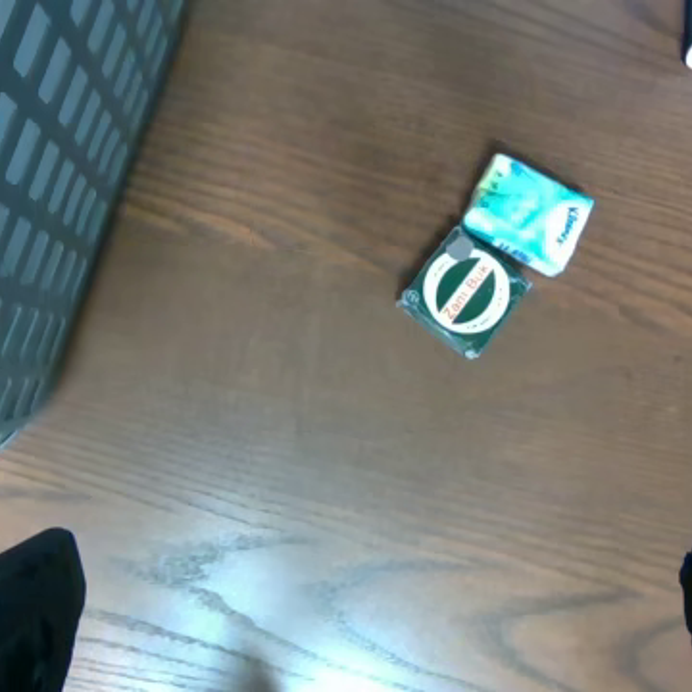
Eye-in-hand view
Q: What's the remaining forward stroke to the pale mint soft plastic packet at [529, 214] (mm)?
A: approx. 327 millimetres
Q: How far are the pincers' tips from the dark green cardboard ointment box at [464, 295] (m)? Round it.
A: approx. 0.32 metres
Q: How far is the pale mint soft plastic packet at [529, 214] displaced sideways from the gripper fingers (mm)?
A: 98 millimetres right
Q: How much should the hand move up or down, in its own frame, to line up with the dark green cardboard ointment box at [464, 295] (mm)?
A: 74 millimetres down
